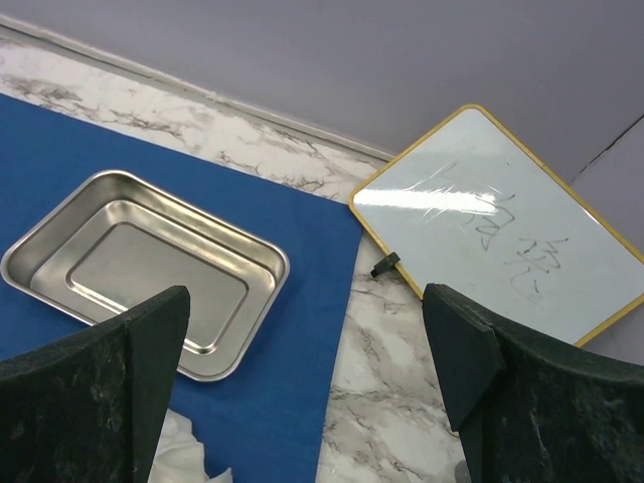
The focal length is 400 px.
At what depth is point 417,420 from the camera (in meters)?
0.414

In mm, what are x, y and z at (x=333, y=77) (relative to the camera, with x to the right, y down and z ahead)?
(14, -234, 559)

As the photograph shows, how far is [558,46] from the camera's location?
18.04 inches

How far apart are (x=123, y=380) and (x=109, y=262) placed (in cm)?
37.2

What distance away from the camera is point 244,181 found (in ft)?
1.710

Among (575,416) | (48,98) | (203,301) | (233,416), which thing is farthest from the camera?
(48,98)

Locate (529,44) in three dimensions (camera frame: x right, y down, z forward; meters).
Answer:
(0.244, -0.236, 0.465)

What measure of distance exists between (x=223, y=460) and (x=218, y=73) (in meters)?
0.515

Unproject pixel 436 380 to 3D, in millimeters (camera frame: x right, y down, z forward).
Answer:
(126, 154, 442)

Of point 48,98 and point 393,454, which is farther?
point 48,98

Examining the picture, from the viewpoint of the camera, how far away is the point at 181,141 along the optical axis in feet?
1.775

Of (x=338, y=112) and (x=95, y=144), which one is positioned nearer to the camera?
(x=95, y=144)

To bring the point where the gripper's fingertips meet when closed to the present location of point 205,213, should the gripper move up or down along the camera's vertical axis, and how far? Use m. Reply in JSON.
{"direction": "up", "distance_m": 0.050}

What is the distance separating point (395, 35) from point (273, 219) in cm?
27.7

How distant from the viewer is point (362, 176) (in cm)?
58.7

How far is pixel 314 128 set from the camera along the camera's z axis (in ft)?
2.023

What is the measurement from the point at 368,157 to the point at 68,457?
0.577 metres

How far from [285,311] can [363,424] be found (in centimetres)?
14.1

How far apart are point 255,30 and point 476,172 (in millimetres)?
346

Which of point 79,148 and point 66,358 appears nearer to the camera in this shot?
point 66,358

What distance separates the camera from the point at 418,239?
0.482 meters

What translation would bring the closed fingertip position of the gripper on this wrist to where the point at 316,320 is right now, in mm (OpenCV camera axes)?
(-1, 67, 290)

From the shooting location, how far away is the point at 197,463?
291 mm

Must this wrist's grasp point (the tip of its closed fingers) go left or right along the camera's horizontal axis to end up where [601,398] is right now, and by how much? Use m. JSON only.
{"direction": "right", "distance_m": 0.047}

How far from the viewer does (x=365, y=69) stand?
53.9 centimetres

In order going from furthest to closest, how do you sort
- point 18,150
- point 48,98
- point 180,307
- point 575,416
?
point 48,98 > point 18,150 > point 180,307 > point 575,416

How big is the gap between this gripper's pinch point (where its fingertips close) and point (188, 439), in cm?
21.5
